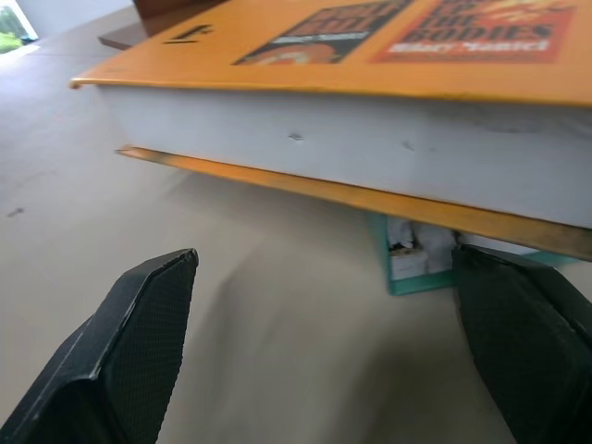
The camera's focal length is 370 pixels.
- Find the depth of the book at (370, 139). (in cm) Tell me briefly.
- The range from the camera to the book at (370, 139) is 8.0cm.
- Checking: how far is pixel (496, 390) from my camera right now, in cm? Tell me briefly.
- The distance from the camera to pixel (496, 390) is 7.7cm.
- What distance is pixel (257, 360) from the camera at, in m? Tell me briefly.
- Pixel (257, 360) lies at roughly 0.098m from the camera.
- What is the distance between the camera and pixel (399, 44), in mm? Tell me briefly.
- Pixel (399, 44) appears at a camera distance of 91mm.
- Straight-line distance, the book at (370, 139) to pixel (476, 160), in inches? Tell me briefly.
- A string stretched from the book at (370, 139) to pixel (476, 160) would measure 0.9in.
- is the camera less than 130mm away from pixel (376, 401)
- Yes.
